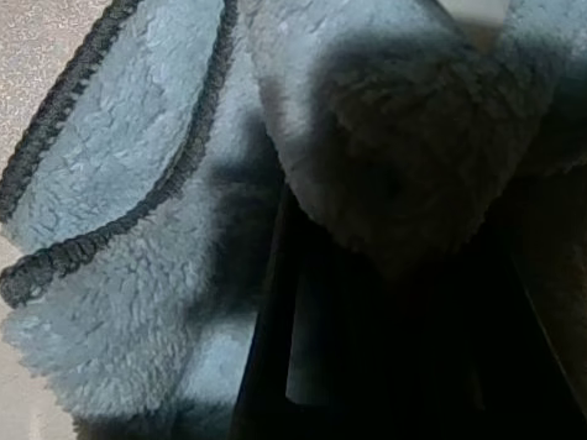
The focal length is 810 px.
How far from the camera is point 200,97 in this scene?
0.376 ft

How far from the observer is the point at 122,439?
0.117 meters

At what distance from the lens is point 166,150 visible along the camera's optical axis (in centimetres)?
11.6

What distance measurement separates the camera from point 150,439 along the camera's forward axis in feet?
0.383

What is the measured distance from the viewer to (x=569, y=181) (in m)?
0.120

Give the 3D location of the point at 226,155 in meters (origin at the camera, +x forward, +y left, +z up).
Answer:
(0.113, 0.009, 0.009)

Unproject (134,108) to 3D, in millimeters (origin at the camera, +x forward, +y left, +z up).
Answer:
(115, 23, 16)

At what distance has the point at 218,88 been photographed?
112 mm

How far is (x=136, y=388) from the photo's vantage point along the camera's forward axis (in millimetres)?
116

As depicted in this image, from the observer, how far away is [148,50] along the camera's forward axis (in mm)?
114

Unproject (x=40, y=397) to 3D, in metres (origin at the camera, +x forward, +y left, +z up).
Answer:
(0.161, 0.050, -0.035)

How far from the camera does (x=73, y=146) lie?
11.5 cm
